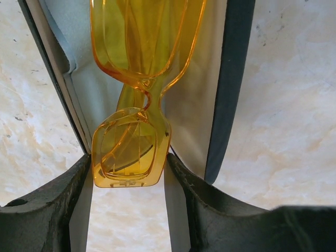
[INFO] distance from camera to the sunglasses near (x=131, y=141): 13 cm
